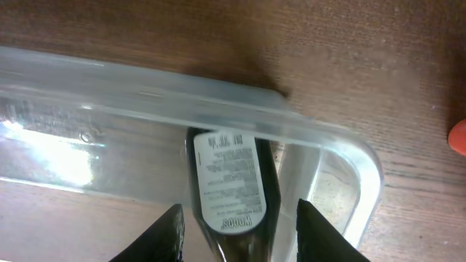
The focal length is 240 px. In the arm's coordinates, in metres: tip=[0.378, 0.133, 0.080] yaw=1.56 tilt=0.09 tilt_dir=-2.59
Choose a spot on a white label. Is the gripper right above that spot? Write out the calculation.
White label: at (234, 206)
Where the gripper would land: (234, 171)
Error right in the image ≈ 0.001 m
Error up in the image ≈ -0.015 m
Image right, in the arm's axes = (cos(yaw), sin(yaw)) = (cos(1.56), sin(1.56)) = (0.011, 1.000)
Image up, in the arm's axes = (-sin(yaw), cos(yaw)) = (-1.000, 0.011)
Move = error right · image right + error up · image up = 0.001 · (0.011, 1.000) + (-0.015) · (-1.000, 0.011) = (0.015, 0.001) m
New position = tip + move = (0.378, 0.133) + (0.015, 0.001) = (0.393, 0.134) m
Distance to move = √(0.015² + 0.001²) = 0.015 m
Lined up (within 0.02 m)? 0.015 < 0.02, so yes
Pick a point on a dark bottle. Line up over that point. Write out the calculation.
Dark bottle: at (235, 191)
Where the gripper would land: (234, 171)
Error right in the image ≈ 0.001 m
Error up in the image ≈ -0.009 m
Image right, in the arm's axes = (cos(yaw), sin(yaw)) = (cos(1.56), sin(1.56)) = (0.011, 1.000)
Image up, in the arm's axes = (-sin(yaw), cos(yaw)) = (-1.000, 0.011)
Move = error right · image right + error up · image up = 0.001 · (0.011, 1.000) + (-0.009) · (-1.000, 0.011) = (0.009, 0.001) m
New position = tip + move = (0.378, 0.133) + (0.009, 0.001) = (0.387, 0.134) m
Distance to move = √(0.009² + 0.001²) = 0.009 m
Already lined up (within 0.02 m)? 0.009 < 0.02, so yes
